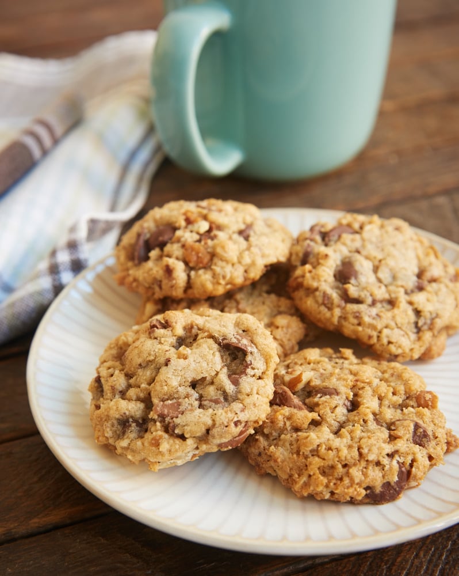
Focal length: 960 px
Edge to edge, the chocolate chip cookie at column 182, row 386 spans 6.8 cm.
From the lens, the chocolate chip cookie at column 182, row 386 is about 32.8 cm away.
